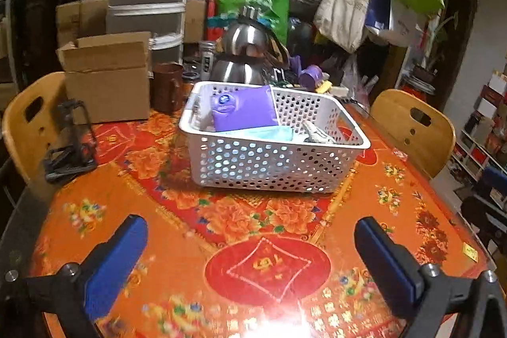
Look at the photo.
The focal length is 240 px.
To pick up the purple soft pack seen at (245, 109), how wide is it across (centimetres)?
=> Approximately 12 centimetres.
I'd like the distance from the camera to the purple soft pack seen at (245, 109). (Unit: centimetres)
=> Roughly 45 centimetres from the viewpoint.
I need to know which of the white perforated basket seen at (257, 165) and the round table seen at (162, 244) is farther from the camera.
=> It's the white perforated basket.
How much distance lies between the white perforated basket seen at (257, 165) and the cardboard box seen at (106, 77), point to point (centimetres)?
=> Just about 40 centimetres.
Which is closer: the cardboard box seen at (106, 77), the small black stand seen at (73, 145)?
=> Closer: the small black stand
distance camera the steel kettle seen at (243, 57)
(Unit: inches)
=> 23 inches from the camera.
